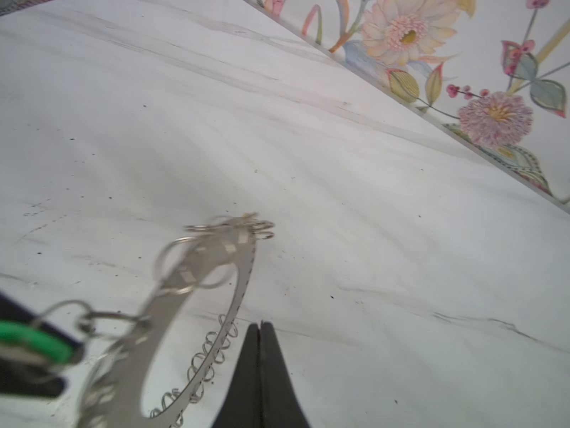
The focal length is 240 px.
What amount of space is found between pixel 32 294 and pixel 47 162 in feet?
0.478

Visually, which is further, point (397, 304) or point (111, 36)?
point (111, 36)

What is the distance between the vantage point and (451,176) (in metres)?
0.379

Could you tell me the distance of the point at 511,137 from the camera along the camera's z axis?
1.342 ft

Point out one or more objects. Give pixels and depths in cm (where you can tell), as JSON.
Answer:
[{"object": "keyring", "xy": [180, 293]}, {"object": "green tag", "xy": [18, 335], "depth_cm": 5.1}]

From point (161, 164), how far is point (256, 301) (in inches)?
7.66

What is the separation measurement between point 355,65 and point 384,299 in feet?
1.351

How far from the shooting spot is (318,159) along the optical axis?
0.342 metres

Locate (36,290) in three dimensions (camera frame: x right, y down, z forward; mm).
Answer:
(-237, 68, 205)

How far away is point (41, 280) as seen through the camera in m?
0.209

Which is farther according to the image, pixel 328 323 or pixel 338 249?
pixel 338 249

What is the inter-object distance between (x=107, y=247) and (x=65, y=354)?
0.713ft

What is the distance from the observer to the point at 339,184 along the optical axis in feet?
1.085

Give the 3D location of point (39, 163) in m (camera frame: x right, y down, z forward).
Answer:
(-0.294, -0.056, 0.252)

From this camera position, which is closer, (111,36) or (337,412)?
(337,412)

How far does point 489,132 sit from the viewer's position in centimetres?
42.0

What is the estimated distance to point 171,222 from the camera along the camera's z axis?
0.260m

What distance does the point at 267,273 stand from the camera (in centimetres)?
26.2
